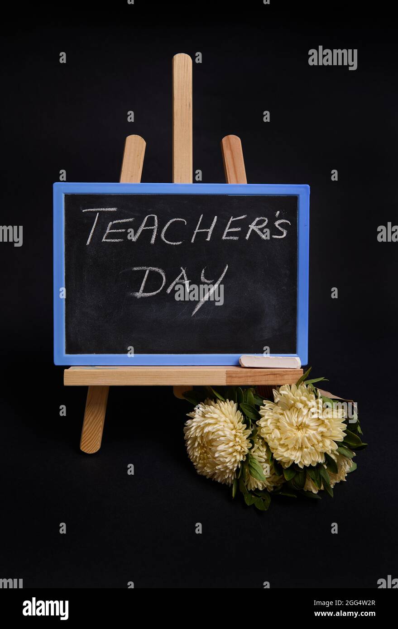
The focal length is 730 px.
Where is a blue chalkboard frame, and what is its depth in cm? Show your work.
Position in the image: (175, 189)
Edge pixels: (55, 285), (308, 242)
Size in pixels = √((308 − 55)² + (285 − 242)²) = 257 px
Actual size ≈ 31.2 cm
Depth = focal length × actual size ÷ size in pixels = 730 × 31.2 ÷ 257 = 88.6 cm
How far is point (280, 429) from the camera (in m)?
0.819
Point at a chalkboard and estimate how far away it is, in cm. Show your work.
Position in the image: (179, 272)
Edge pixels: (54, 277), (307, 268)
Size in pixels = √((307 − 54)² + (277 − 268)²) = 253 px
Actual size ≈ 30.9 cm
Depth = focal length × actual size ÷ size in pixels = 730 × 30.9 ÷ 253 = 89.2 cm
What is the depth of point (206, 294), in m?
0.902
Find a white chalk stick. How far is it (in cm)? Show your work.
Position in the image: (270, 361)
Edge pixels: (239, 360), (300, 363)
Size in pixels = √((300 − 239)² + (363 − 360)²) = 61 px
Actual size ≈ 7.3 cm
Depth = focal length × actual size ÷ size in pixels = 730 × 7.3 ÷ 61 = 87.4 cm
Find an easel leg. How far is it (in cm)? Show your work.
Position in the image: (103, 392)
Edge pixels: (88, 452), (135, 135)
Size in pixels = √((135 − 88)² + (452 − 135)²) = 320 px
Actual size ≈ 40.0 cm
Depth = focal length × actual size ÷ size in pixels = 730 × 40.0 ÷ 320 = 91.2 cm
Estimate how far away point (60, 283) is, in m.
0.885
